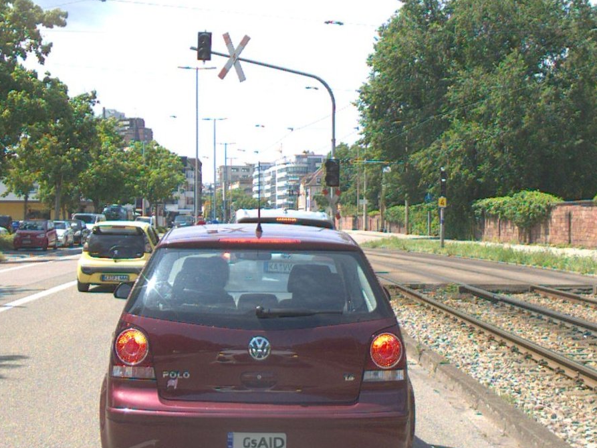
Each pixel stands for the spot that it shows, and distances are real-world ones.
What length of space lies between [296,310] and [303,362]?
4.04ft

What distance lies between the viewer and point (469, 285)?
935 inches

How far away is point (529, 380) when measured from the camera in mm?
10720

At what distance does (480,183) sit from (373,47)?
12856mm

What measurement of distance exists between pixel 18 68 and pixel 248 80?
21772mm

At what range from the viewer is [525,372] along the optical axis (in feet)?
37.0

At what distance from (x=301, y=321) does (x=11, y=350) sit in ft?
26.3

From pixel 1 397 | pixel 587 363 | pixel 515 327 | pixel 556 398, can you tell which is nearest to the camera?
pixel 1 397

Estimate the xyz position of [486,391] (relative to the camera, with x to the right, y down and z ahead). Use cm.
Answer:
(161, 137, 934)

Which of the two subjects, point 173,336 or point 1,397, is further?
point 1,397

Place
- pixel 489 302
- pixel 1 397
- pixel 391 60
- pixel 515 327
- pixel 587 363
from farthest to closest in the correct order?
pixel 391 60 → pixel 489 302 → pixel 515 327 → pixel 587 363 → pixel 1 397

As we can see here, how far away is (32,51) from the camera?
51.2 metres

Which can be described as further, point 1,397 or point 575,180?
point 575,180

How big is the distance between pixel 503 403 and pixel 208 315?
13.5ft

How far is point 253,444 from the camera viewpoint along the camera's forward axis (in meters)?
5.00

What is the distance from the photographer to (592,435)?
7.92 meters

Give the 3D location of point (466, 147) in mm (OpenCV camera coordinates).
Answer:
(10552, -4572, 68167)

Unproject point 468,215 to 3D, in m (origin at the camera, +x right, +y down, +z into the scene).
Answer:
(10.98, -0.52, 70.10)

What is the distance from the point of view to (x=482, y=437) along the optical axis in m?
7.92

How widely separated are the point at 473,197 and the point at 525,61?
29.3ft

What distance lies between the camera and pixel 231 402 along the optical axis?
5.08 metres

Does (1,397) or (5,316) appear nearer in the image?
(1,397)

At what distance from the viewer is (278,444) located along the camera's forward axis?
200 inches
